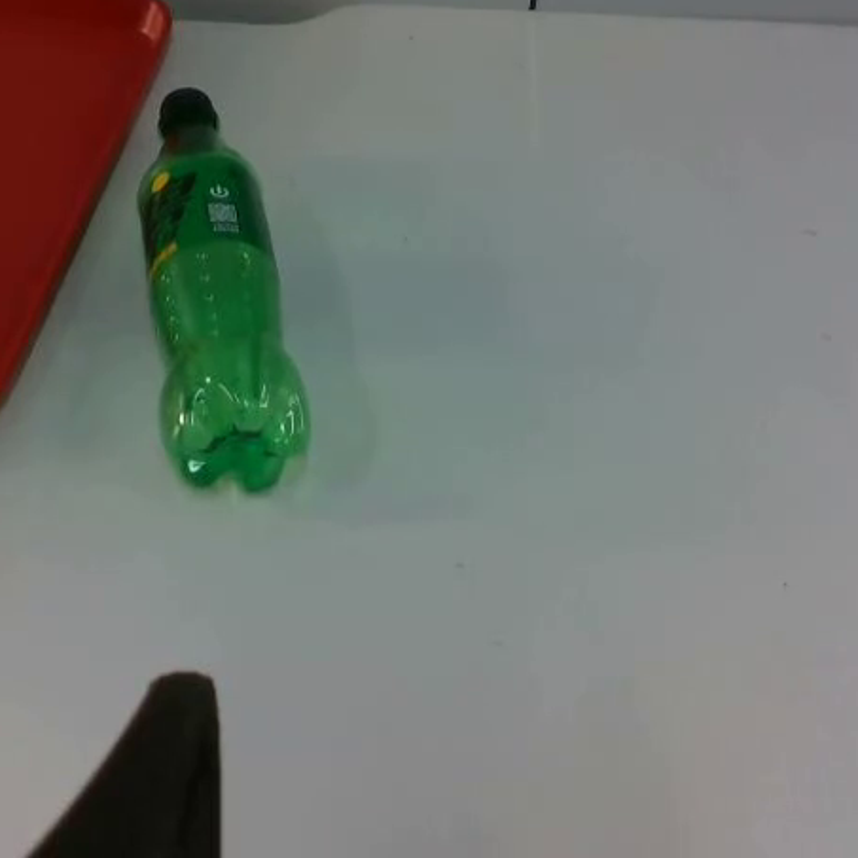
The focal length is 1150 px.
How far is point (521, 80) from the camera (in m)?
0.679
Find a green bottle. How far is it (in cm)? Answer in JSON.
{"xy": [235, 411], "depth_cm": 45.7}
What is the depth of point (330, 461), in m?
0.497
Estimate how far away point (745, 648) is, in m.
0.436
